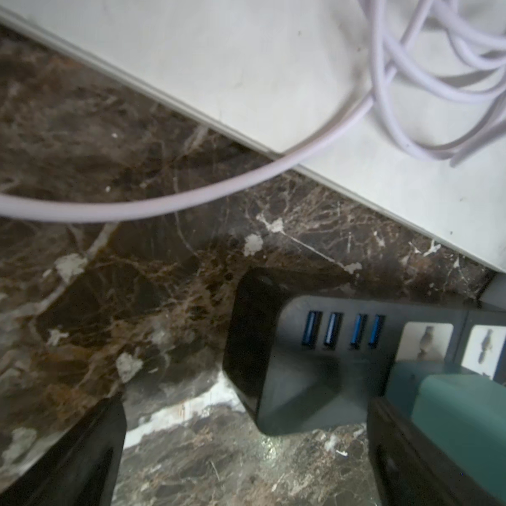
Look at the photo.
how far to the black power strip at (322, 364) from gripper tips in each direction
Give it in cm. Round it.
3 cm right, 1 cm up and 1 cm forward, relative to the hand.
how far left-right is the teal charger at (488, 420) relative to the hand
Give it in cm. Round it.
It comes to 8 cm right.
